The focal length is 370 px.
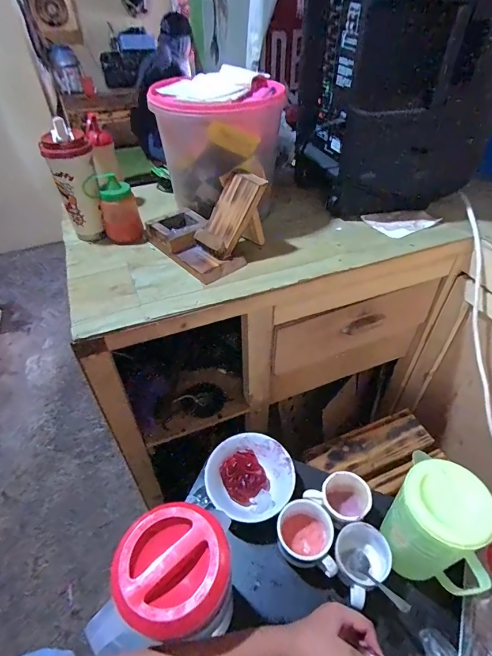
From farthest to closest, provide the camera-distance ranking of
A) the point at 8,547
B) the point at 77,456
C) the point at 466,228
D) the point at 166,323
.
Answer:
the point at 77,456
the point at 8,547
the point at 466,228
the point at 166,323

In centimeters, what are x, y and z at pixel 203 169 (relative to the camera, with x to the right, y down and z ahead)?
(-8.7, -32.6, 76.8)

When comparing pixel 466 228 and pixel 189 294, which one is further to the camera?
pixel 466 228

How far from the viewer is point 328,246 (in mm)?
729

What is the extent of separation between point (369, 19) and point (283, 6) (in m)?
0.516

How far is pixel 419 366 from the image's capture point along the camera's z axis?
1.003 metres

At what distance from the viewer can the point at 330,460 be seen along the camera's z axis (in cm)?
85.2

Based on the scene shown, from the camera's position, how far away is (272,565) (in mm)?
611

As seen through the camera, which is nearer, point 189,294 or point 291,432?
point 189,294

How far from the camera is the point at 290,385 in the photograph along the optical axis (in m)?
0.906

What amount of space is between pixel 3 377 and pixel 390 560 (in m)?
1.953

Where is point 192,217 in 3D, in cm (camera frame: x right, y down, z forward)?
(-10.6, -21.9, 73.4)

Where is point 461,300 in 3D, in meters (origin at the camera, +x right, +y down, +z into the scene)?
(0.470, -0.060, 0.814)

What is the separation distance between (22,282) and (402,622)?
267.3 cm

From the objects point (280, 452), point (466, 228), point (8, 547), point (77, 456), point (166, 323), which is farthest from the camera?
point (77, 456)

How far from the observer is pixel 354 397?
1095 millimetres

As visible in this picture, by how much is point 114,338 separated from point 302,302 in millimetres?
339

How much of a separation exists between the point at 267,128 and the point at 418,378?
2.449 feet

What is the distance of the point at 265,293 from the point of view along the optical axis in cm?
65.2

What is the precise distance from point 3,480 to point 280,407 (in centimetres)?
122.6

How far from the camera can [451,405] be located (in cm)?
96.7

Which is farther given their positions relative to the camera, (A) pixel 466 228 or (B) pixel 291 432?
(B) pixel 291 432

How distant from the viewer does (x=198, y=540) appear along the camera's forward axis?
41.9cm
